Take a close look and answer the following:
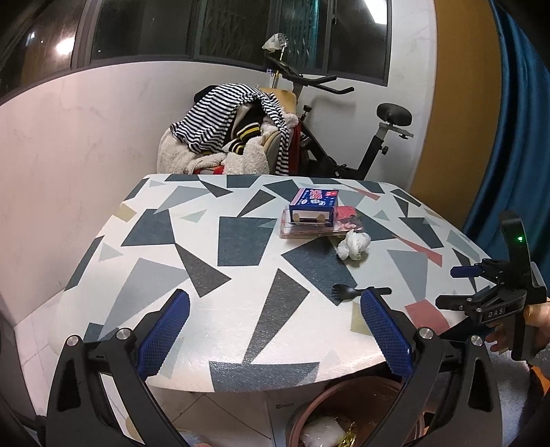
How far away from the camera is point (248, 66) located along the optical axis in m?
1.244

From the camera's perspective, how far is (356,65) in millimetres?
1085

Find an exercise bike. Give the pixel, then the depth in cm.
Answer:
(371, 156), 103.0 cm

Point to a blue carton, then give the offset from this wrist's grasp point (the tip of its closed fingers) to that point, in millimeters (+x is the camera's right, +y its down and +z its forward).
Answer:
(314, 203), offset (70, -78, 227)

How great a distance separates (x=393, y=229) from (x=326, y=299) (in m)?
0.287

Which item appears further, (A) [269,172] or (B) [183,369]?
(A) [269,172]

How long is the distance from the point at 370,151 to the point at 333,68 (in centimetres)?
80.7

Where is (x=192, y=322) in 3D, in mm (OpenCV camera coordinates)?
(-97, 114, 224)

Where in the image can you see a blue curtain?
(509, 138)

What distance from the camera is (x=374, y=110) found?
1.110 metres

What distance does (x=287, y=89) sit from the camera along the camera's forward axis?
1397 mm

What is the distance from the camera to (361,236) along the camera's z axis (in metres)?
0.339

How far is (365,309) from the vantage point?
10.8cm

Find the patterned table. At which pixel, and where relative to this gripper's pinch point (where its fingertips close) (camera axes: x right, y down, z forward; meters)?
(241,275), offset (-0.047, 0.033, 0.169)

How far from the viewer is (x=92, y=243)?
302 millimetres

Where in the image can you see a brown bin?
[344,413]

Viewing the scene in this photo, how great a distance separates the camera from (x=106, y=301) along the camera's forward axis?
0.217 m

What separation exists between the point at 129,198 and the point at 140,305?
35.1cm

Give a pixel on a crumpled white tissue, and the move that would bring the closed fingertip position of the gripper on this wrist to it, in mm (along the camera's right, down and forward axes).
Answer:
[354, 245], offset (131, -8, 193)

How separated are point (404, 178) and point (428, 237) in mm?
966

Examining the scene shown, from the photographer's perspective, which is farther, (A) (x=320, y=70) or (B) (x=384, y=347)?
(A) (x=320, y=70)

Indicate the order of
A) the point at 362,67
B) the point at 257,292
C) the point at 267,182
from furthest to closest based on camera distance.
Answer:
1. the point at 362,67
2. the point at 267,182
3. the point at 257,292

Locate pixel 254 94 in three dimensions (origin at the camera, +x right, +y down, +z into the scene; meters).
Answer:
(-0.084, -0.597, 0.801)
